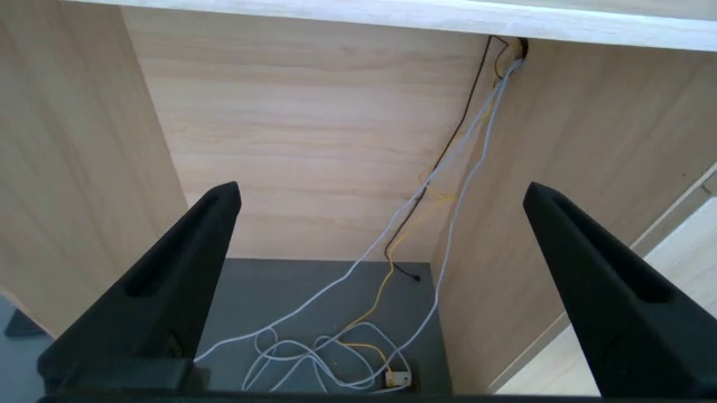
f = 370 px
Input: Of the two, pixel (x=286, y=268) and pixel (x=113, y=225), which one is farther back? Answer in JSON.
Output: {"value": "pixel (x=286, y=268)"}
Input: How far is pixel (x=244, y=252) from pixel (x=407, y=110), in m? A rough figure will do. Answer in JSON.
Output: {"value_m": 0.68}
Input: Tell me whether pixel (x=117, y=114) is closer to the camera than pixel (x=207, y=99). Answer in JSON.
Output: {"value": true}
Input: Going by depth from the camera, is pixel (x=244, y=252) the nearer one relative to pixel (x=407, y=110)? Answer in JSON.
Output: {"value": false}
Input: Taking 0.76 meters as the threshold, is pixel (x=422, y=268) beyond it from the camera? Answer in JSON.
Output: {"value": true}
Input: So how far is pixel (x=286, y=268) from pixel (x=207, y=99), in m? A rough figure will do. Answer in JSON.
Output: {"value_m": 0.57}
